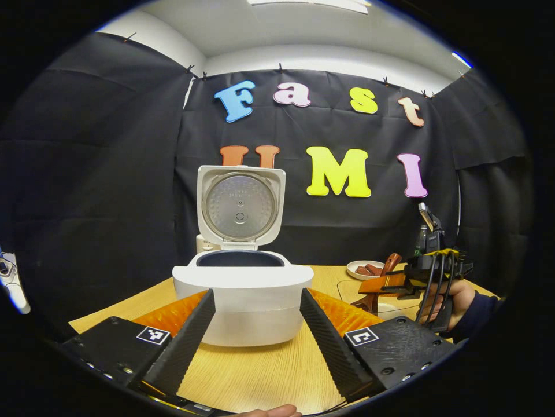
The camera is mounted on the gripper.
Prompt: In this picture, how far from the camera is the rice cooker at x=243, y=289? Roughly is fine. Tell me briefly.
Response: About 20 centimeters.

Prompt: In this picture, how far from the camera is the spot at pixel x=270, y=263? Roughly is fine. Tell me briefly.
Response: About 42 centimeters.

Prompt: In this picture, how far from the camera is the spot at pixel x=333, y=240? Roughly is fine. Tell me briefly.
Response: About 85 centimeters.

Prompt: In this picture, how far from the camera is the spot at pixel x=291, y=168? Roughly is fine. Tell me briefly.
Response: About 87 centimeters.

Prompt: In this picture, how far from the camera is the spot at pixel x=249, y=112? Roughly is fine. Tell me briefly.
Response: About 87 centimeters.

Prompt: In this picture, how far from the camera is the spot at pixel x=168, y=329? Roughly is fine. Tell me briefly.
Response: About 7 centimeters.

